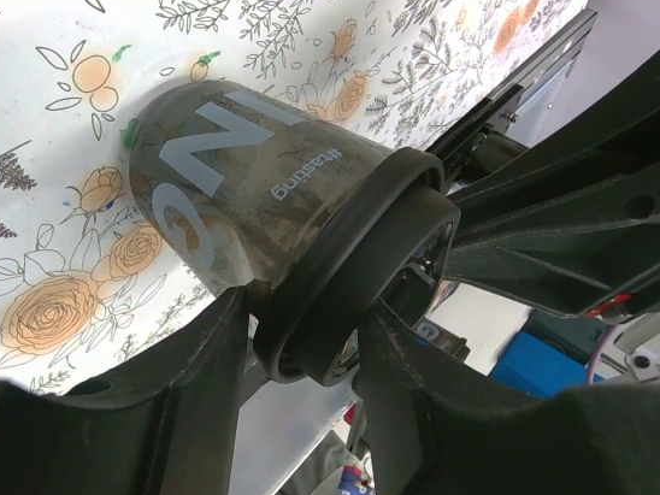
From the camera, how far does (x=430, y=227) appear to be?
0.426 ft

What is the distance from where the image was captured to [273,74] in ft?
0.688

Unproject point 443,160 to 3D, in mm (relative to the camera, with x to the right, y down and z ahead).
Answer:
(107, -82, 451)

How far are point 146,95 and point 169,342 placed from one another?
4.13 inches

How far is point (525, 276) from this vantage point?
0.669ft

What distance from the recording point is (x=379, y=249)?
122mm

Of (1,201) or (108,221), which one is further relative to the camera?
(108,221)

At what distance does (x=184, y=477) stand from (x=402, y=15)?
0.263m

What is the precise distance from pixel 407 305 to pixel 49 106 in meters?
0.136

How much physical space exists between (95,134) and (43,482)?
142 millimetres

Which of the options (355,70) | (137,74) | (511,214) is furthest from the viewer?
(355,70)

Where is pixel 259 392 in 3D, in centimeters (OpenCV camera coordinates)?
(-6.5, 13.2, 43.1)

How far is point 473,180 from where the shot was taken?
1.616ft

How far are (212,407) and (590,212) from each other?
14.2cm

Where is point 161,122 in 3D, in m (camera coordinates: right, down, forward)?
(-0.059, -0.044, 0.161)

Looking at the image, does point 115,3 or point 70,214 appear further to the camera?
point 70,214

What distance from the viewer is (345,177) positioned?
0.128m

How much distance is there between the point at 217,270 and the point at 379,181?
6.2cm

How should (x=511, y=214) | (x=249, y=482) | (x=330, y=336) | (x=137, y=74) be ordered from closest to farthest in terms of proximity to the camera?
(x=330, y=336), (x=137, y=74), (x=511, y=214), (x=249, y=482)

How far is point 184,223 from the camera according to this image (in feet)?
0.506

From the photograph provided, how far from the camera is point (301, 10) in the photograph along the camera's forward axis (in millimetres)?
200

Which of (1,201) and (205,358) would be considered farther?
(1,201)

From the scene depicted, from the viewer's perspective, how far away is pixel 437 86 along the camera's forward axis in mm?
360
